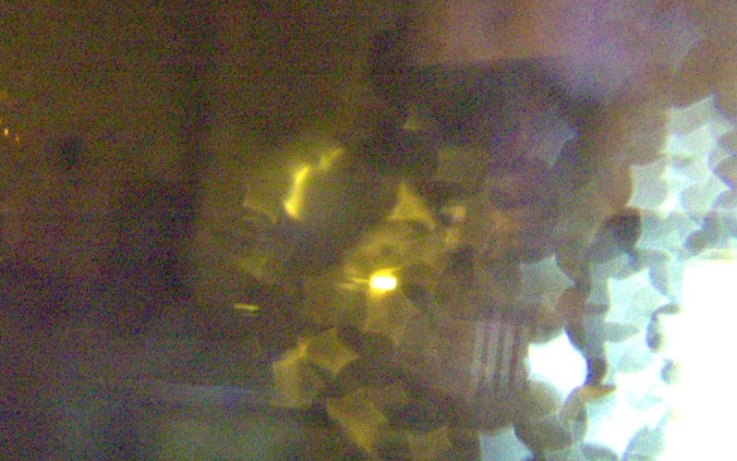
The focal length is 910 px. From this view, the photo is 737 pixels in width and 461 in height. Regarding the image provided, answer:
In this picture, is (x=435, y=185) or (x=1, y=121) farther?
(x=1, y=121)

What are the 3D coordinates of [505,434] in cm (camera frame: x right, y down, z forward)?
(57, 81, 372)

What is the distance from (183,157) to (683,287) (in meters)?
8.86

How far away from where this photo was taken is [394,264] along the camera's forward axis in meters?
24.4

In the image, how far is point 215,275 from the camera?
51.5 feet

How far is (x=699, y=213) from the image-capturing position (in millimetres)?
9909

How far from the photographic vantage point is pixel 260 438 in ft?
16.3

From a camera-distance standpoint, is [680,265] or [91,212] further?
[91,212]

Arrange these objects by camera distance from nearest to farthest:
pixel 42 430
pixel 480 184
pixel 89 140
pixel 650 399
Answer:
pixel 42 430 → pixel 480 184 → pixel 650 399 → pixel 89 140

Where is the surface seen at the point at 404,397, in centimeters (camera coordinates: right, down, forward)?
(67, 292, 1640)

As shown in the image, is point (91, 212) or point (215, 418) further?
point (91, 212)

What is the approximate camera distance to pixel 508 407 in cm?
379

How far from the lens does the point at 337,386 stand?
1437cm

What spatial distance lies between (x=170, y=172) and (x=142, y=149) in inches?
28.4

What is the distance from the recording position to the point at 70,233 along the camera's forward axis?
44.5 ft

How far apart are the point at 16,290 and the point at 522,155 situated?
21.6 feet

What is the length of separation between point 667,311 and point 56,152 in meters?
8.61

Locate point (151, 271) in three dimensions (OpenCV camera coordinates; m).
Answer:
(-3.46, 0.63, 14.44)

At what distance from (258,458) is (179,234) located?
10.5 metres

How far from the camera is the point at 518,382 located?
3795 millimetres

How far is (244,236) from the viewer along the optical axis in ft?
55.5

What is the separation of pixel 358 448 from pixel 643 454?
6.02 metres

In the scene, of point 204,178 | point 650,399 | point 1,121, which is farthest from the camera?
point 204,178
